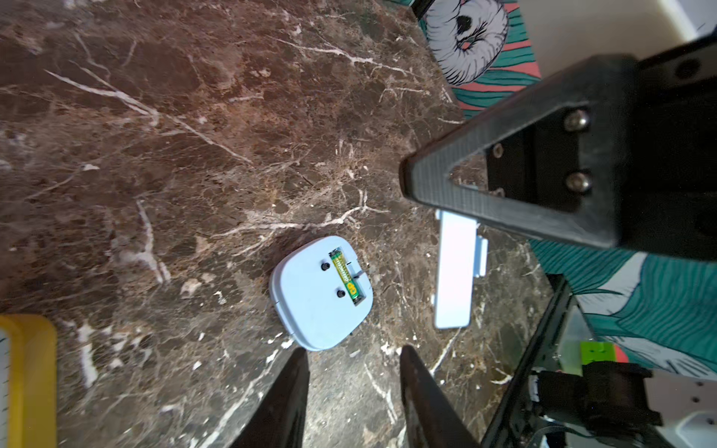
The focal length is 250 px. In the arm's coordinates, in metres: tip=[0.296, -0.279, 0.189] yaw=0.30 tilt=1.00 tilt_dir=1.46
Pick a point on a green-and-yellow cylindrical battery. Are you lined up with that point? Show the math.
Green-and-yellow cylindrical battery: pixel (346, 276)
Going straight down, the gripper lands at: (252, 346)
Gap right in the image ≈ 0.075 m
Gap up in the image ≈ 0.060 m
Image right, in the arm's axes = (cos(yaw), sin(yaw)) = (cos(0.30), sin(0.30)) = (0.955, 0.296)
Image up, in the arm's axes = (-sin(yaw), cos(yaw)) = (-0.296, 0.955)
Move = gap right × image right + gap up × image up = 0.075 × (0.955, 0.296) + 0.060 × (-0.296, 0.955) = (0.054, 0.079) m
Target = tip + move = (0.296, -0.279) + (0.054, 0.079) = (0.350, -0.200) m
Distance to move = √(0.054² + 0.079²) = 0.096 m
Lined up (within 0.02 m)? 0.096 ≥ 0.02, so no
